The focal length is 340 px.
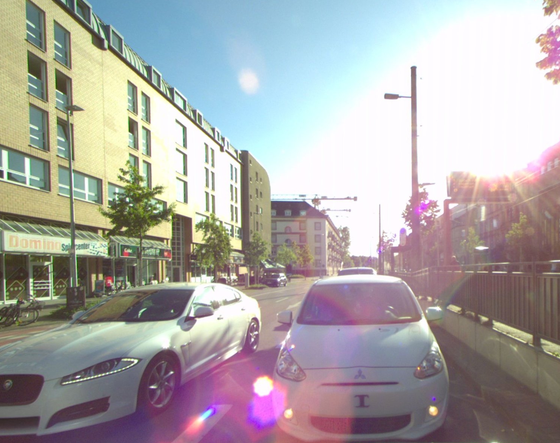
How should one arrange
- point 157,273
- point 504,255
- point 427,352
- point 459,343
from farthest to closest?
point 504,255
point 157,273
point 459,343
point 427,352

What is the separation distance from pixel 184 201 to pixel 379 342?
39905mm

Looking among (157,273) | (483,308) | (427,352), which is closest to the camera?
(427,352)

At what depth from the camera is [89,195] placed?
27.4m

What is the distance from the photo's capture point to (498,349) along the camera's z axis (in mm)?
3833

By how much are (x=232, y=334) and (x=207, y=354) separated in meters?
0.88

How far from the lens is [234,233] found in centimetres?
5038

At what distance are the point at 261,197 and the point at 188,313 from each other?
56.3 meters

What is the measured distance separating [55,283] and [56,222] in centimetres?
366

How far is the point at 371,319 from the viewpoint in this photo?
436 centimetres

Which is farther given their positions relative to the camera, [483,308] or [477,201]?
[477,201]

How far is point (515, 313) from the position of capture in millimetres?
3672

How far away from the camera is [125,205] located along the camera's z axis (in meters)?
19.5

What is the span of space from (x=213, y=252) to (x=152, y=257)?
18.0 ft

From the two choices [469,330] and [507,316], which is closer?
[507,316]

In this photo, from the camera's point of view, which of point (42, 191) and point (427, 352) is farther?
point (42, 191)

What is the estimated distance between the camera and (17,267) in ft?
72.0

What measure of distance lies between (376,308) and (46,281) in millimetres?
23900

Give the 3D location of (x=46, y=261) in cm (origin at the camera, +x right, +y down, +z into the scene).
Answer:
(-1306, 263, 2359)

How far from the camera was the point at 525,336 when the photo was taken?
3.42 meters

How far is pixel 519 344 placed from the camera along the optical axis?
344 cm

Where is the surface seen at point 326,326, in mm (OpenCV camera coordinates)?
(674, 1471, 4672)

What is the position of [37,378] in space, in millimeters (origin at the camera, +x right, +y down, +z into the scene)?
(-2194, 1495, 3637)
